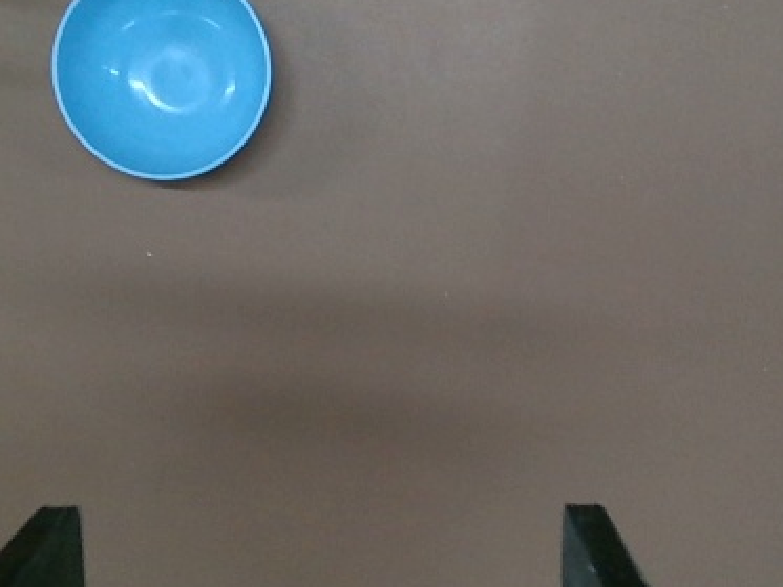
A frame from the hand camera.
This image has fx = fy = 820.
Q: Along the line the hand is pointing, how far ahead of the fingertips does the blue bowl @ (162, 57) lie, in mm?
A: Close to 382 millimeters.
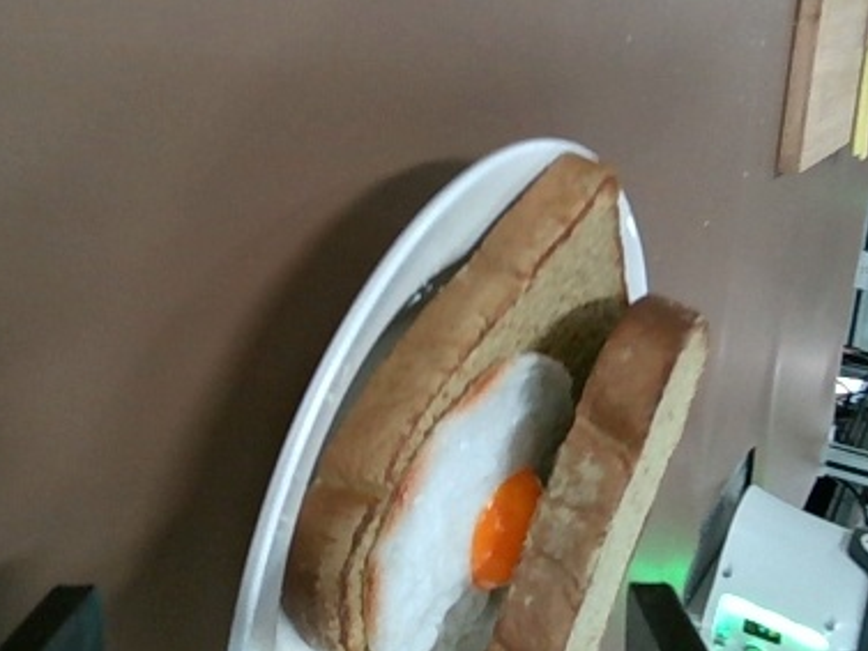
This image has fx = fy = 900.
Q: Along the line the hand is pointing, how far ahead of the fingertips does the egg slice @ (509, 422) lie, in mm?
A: Close to 71 millimeters.
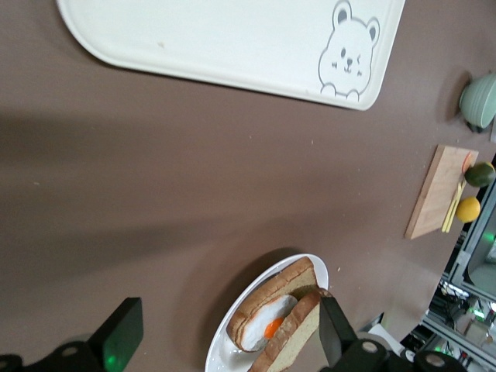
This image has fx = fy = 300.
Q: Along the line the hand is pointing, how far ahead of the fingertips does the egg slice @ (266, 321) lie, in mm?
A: Close to 202 millimeters.
